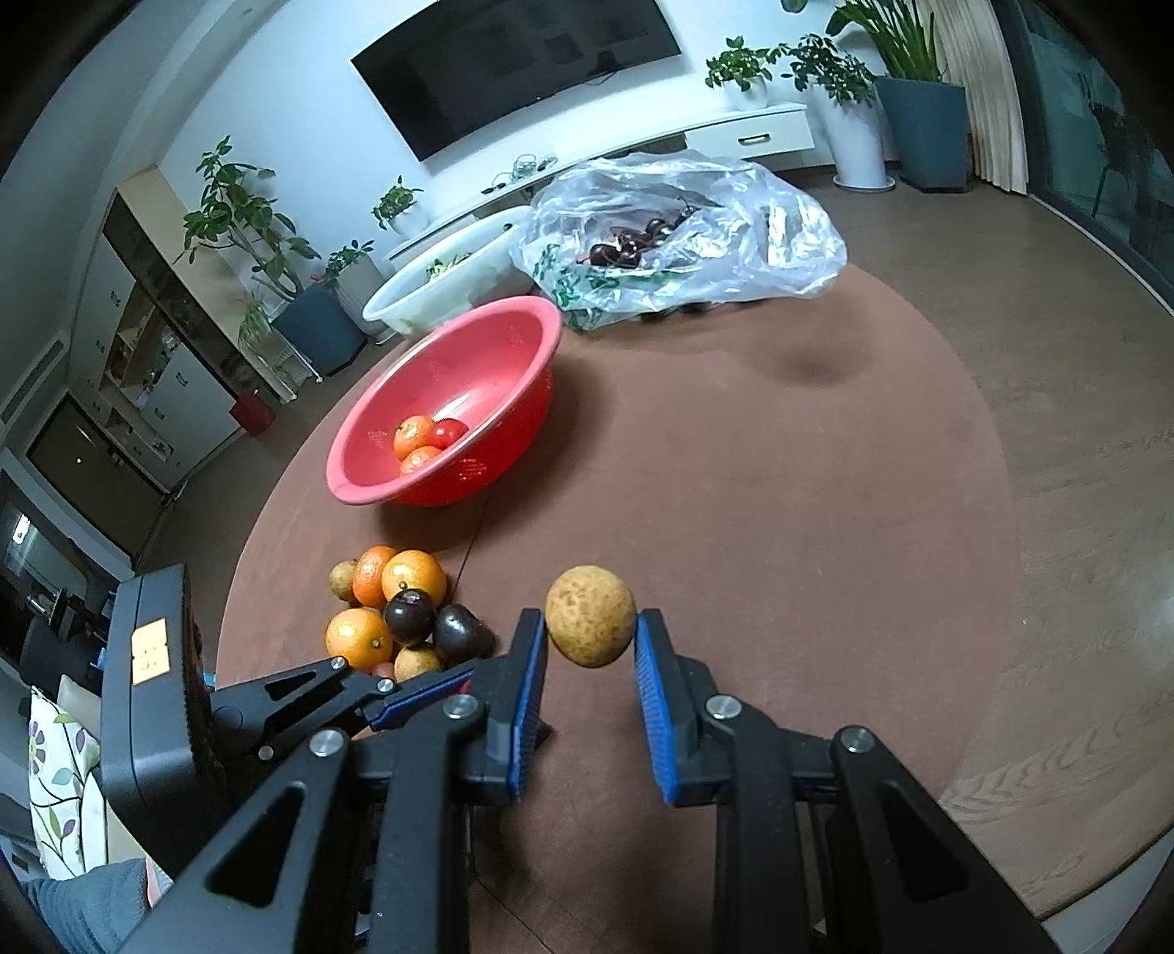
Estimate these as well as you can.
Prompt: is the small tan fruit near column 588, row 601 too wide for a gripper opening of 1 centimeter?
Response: yes

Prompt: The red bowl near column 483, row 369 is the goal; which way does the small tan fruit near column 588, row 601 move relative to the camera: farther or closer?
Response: farther

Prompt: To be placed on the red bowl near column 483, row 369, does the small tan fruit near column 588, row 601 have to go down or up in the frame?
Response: up

